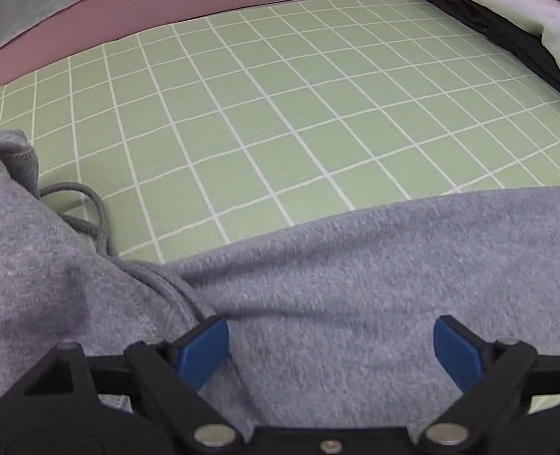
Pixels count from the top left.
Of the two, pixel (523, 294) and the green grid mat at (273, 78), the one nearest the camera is pixel (523, 294).
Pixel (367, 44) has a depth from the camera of 0.366 m.
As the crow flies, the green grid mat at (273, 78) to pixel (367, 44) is 0.120 m.
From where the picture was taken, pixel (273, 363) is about 0.174 m away.
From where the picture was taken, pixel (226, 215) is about 0.234 m away.
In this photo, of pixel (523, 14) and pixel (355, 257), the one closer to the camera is pixel (355, 257).
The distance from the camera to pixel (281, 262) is 0.200 m.
